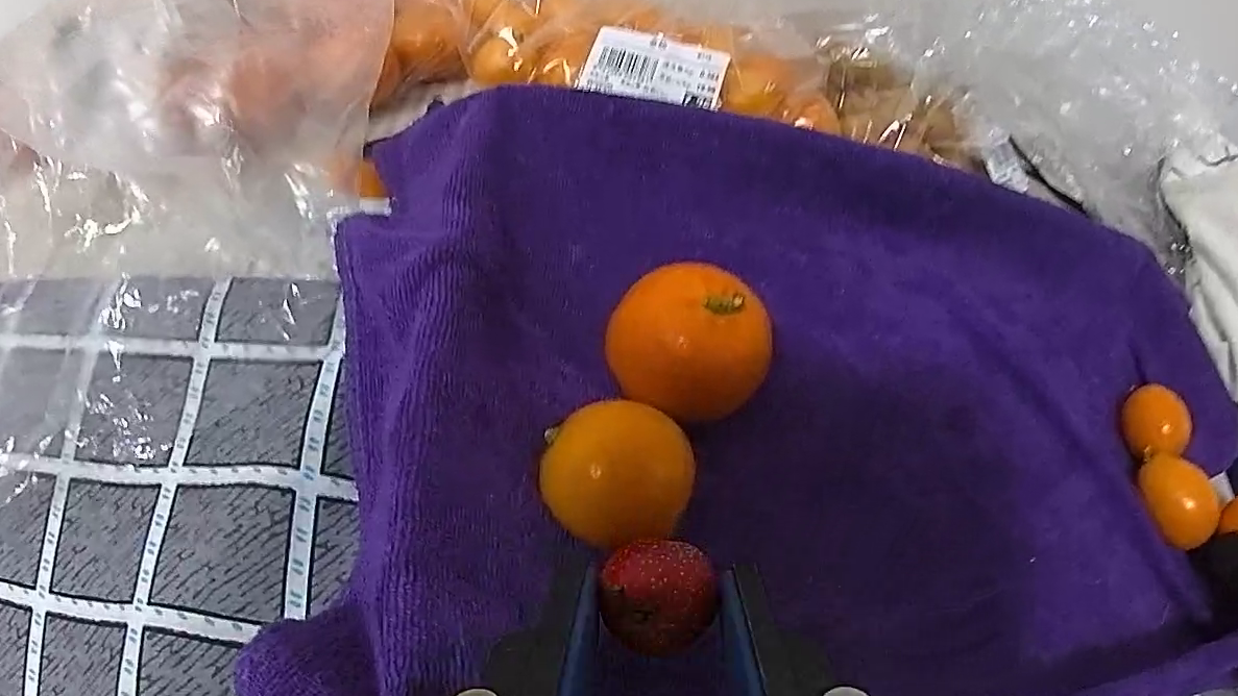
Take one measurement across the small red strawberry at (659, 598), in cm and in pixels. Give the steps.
True size ~ 2.2 cm
Opposite edges: (654, 541), (664, 655)
Size in pixels = sqrt((664 - 654)**2 + (655 - 541)**2) = 114 px
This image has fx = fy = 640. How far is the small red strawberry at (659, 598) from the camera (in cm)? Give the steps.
Depth = focal length * true size / size in pixels = 640 * 2.2 / 114 = 12.4 cm
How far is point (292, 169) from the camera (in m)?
0.17
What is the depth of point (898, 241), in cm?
23.6
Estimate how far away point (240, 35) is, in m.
0.16
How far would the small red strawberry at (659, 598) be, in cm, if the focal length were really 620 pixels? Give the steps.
Depth = focal length * true size / size in pixels = 620 * 2.2 / 114 = 12.0 cm
